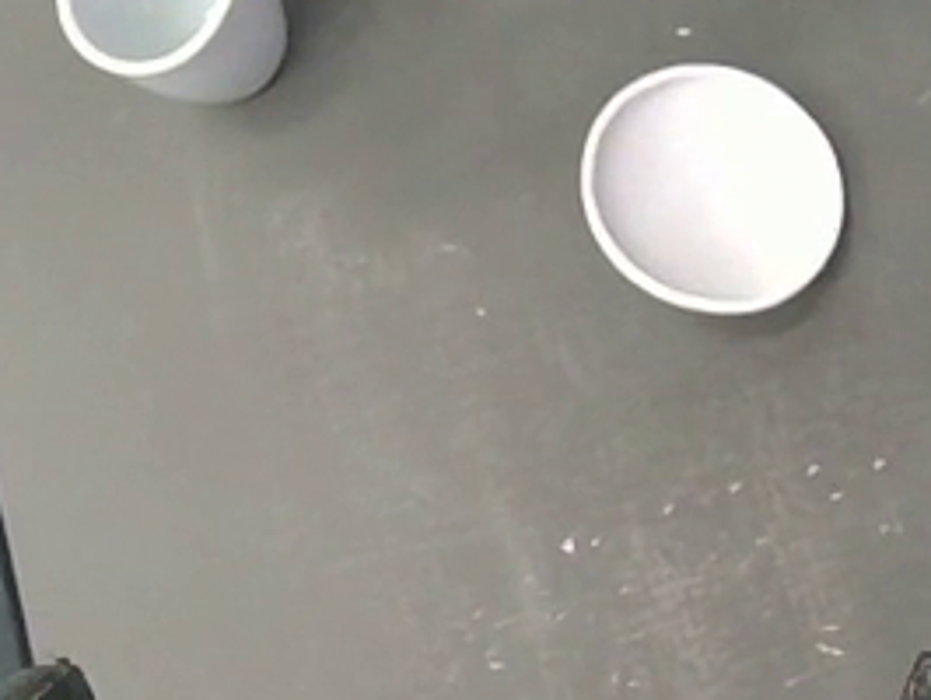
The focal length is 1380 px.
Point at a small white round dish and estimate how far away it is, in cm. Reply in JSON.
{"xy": [712, 176], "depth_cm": 27.6}
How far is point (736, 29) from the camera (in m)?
0.287
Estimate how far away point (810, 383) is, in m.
0.273
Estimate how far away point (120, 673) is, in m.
0.315
